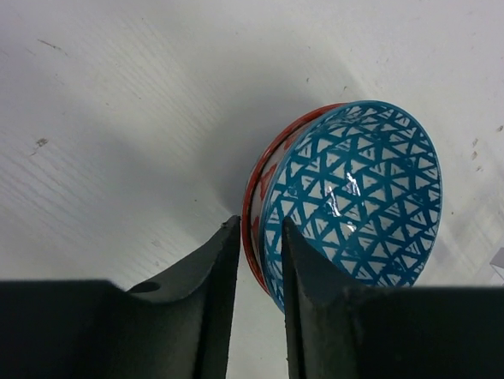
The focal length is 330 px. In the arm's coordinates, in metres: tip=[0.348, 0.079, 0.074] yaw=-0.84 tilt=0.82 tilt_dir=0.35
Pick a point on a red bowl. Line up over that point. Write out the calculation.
Red bowl: pixel (259, 184)
Where the gripper would land: (257, 240)
Error right in the picture ≈ 0.003 m
Error up in the picture ≈ 0.024 m
Picture right, in the arm's axes = (cos(yaw), sin(yaw)) = (cos(-0.84), sin(-0.84)) = (0.667, -0.745)
Picture up, in the arm's axes = (-sin(yaw), cos(yaw)) = (0.745, 0.667)
Move = error right × picture right + error up × picture up = 0.003 × (0.667, -0.745) + 0.024 × (0.745, 0.667) = (0.020, 0.014) m
New position = tip + move = (0.348, 0.079) + (0.020, 0.014) = (0.368, 0.093) m
Length of the move = √(0.020² + 0.014²) = 0.024 m
Already lined up (within 0.02 m)? 0.024 ≥ 0.02, so no
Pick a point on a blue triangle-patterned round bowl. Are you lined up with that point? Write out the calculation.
Blue triangle-patterned round bowl: pixel (357, 182)
Where the gripper would land: (257, 240)
Error right in the picture ≈ 0.078 m
Error up in the picture ≈ 0.021 m
Picture right, in the arm's axes = (cos(yaw), sin(yaw)) = (cos(-0.84), sin(-0.84)) = (0.667, -0.745)
Picture up, in the arm's axes = (-sin(yaw), cos(yaw)) = (0.745, 0.667)
Move = error right × picture right + error up × picture up = 0.078 × (0.667, -0.745) + 0.021 × (0.745, 0.667) = (0.068, -0.044) m
New position = tip + move = (0.348, 0.079) + (0.068, -0.044) = (0.416, 0.035) m
Length of the move = √(0.068² + (-0.044)²) = 0.081 m
Lined up (within 0.02 m)? 0.081 ≥ 0.02, so no
